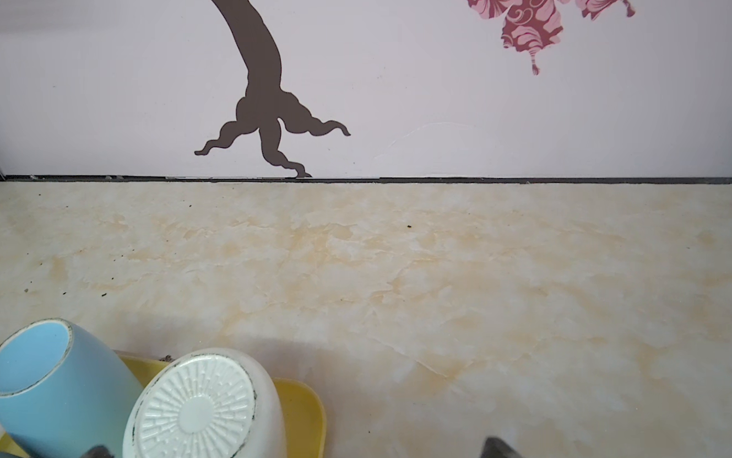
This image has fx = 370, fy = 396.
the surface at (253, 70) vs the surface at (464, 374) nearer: surface at (464, 374)
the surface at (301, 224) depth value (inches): 18.5
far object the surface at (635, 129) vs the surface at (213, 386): surface at (635, 129)
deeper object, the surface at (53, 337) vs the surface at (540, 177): surface at (540, 177)
